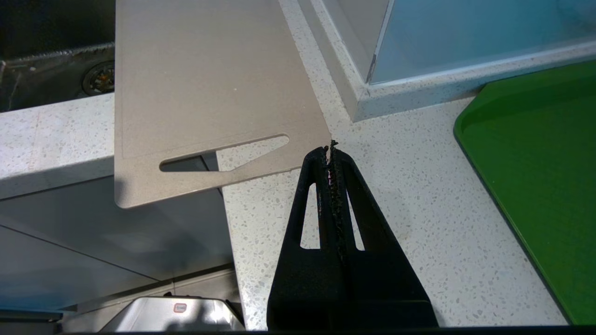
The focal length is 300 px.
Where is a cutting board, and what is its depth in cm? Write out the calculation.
Position in the image: (214, 90)
Edges: (115, 103), (318, 103)
Span in pixels = 318 - 115 = 203 px
Real span: about 26.2 cm
Distance = focal length * real span / span in pixels = 300 * 26.2 / 203 = 38.7 cm
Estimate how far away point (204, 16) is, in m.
0.46
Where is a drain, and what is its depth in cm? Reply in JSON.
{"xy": [98, 80], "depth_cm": 71.7}
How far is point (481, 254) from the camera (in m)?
0.30
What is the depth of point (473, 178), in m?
0.34
